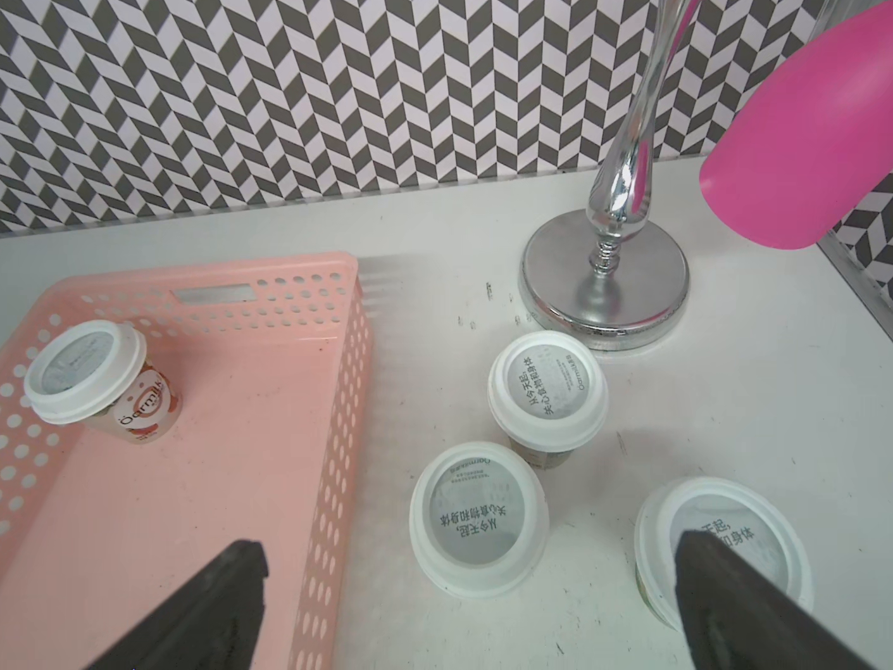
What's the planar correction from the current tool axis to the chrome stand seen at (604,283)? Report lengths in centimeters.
right: 13.6, down: 5.8
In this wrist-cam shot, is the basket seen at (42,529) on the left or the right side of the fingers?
left
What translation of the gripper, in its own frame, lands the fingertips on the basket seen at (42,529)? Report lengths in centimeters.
left: 28.8, down: 17.7, forward: 13.9
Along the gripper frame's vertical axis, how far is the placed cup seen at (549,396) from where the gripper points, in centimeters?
down: 7.1
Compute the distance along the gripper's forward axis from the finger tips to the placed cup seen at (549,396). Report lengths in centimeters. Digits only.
14.6
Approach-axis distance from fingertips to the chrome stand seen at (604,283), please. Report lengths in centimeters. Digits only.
27.8
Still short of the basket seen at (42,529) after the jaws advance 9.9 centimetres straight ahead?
yes
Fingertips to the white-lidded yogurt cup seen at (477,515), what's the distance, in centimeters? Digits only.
14.1
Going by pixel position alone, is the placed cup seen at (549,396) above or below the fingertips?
above
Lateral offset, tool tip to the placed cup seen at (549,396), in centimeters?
right: 6.2
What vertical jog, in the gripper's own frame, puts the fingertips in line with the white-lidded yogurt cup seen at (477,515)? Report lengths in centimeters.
down: 10.5
